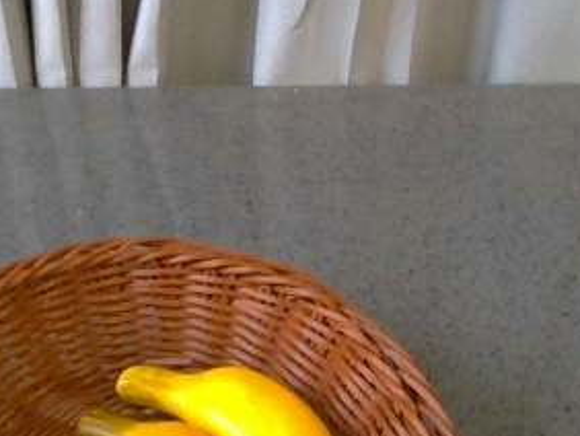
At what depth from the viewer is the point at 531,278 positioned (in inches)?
18.74

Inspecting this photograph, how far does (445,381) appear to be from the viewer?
41.2cm

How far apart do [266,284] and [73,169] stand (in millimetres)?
233

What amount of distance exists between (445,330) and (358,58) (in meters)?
0.266

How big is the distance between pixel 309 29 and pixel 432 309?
254 mm

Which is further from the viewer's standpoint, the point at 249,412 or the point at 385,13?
the point at 385,13

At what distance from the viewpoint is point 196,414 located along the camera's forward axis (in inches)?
13.31

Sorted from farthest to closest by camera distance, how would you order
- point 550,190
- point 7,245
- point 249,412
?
point 550,190 → point 7,245 → point 249,412

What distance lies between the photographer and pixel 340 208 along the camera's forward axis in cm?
52.0

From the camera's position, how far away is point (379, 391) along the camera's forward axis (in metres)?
0.331

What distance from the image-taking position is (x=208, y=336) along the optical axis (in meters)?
0.382

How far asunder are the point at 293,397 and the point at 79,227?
0.214 m

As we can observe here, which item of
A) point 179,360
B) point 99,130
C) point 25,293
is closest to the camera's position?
point 25,293

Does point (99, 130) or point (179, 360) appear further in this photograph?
point (99, 130)

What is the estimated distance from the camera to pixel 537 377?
0.417 meters

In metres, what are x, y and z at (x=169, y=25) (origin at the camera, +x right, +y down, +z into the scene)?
(-0.093, -0.148, 0.617)

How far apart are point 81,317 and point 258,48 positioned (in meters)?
0.314

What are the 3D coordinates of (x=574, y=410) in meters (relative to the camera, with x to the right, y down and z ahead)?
(0.132, 0.089, 0.402)

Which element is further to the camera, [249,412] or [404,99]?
[404,99]

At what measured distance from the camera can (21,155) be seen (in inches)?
21.89

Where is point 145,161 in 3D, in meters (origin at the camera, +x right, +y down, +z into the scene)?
(-0.100, -0.039, 0.555)

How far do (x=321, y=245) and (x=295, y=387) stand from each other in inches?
5.61

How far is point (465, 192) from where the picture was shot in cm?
53.9
